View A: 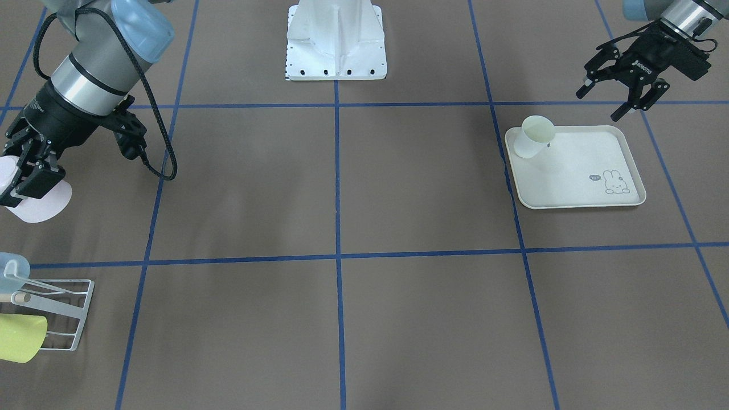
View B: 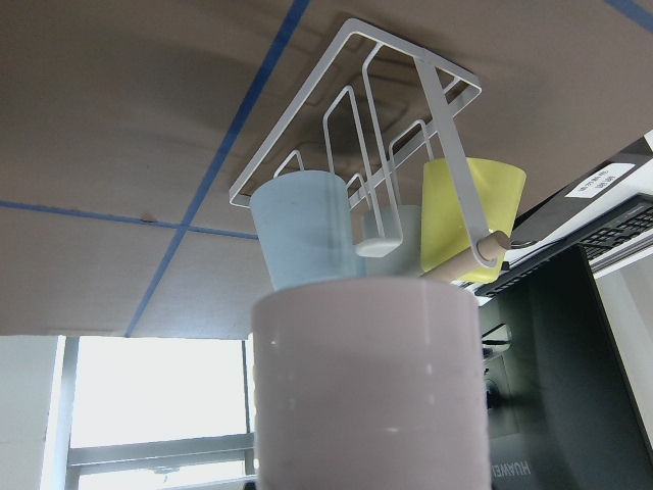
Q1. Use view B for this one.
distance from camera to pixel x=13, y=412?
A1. 63.8 inches

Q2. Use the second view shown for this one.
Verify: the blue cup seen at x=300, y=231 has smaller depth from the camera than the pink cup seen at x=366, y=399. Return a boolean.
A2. False

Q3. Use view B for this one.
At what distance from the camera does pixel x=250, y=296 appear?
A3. 29.2 inches

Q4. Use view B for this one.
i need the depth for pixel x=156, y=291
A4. 26.6 inches

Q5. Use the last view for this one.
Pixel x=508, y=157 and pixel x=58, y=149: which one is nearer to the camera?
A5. Pixel x=58, y=149

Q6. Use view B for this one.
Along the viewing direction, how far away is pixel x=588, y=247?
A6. 38.3 inches

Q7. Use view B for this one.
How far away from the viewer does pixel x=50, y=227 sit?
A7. 19.6 inches

